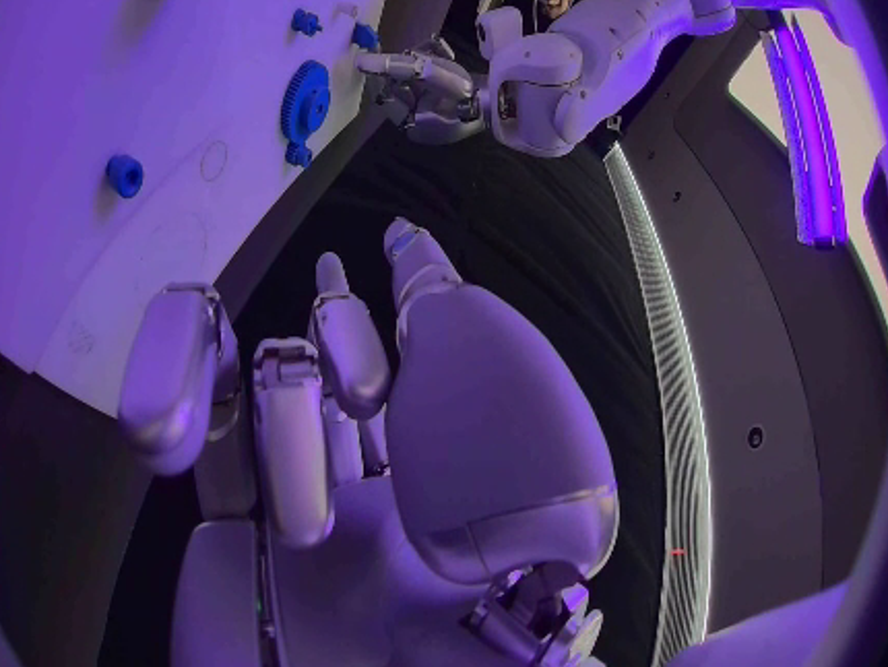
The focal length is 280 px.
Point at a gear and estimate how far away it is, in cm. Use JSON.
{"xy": [306, 96], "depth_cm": 19.3}
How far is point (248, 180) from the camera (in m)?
0.19
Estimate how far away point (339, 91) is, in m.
0.27
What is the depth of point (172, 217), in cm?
12.7
